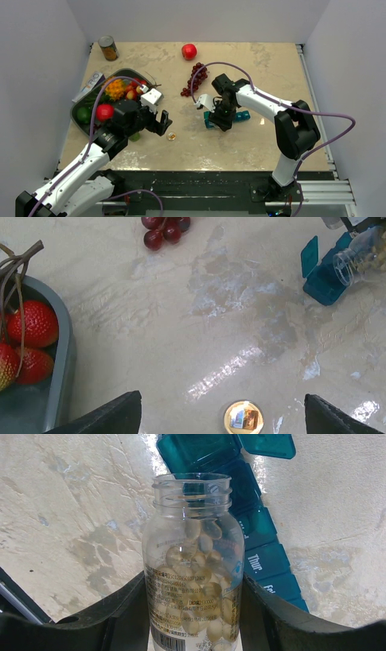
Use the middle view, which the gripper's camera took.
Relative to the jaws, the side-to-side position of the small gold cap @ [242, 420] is 1.2 cm to the right.
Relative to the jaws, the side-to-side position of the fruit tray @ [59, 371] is 13.2 cm to the left.
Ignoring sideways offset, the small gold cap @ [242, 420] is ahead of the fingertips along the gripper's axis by 6.4 cm.
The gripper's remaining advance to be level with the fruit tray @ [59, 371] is 6.8 cm.
